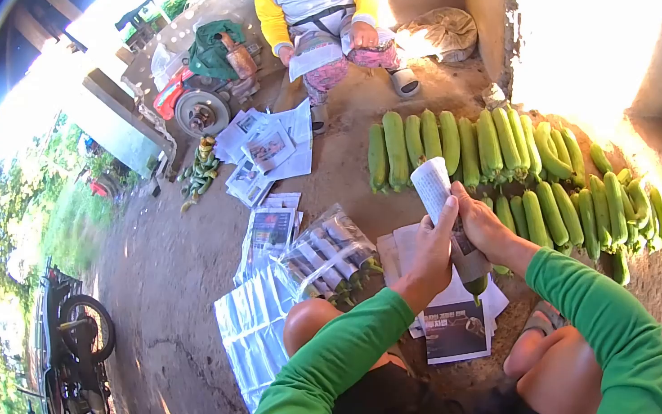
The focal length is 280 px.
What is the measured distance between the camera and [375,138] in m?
0.94

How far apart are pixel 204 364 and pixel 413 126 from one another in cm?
129.8

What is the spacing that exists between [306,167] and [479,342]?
2.900 ft

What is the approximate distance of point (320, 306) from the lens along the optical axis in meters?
0.44

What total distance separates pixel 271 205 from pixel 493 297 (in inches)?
34.54

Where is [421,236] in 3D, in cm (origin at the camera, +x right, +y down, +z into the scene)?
(13.8, 4.4, 40.7)

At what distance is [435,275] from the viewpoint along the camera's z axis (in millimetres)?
365

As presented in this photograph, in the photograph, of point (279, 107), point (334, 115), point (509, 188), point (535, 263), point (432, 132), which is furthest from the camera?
point (279, 107)

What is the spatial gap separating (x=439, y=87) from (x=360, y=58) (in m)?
0.42

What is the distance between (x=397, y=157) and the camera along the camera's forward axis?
85.7 centimetres

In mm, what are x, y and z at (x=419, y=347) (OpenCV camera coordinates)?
(252, 412, 706)

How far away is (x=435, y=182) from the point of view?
0.41 m

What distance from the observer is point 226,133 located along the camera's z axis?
1.44 metres

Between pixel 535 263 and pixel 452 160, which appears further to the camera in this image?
pixel 452 160

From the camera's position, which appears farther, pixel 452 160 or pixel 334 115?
pixel 334 115

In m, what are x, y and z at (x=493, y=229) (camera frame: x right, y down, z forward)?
(0.227, 0.027, 0.339)

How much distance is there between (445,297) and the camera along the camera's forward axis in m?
0.74

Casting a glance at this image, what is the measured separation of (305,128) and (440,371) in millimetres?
1068

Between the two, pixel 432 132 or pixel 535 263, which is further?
pixel 432 132

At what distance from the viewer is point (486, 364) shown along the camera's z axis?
0.60m

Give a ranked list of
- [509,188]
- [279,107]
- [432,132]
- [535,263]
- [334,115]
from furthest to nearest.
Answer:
[279,107] → [334,115] → [432,132] → [509,188] → [535,263]

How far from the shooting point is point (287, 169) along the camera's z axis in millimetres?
1139

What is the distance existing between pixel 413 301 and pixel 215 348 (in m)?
1.00
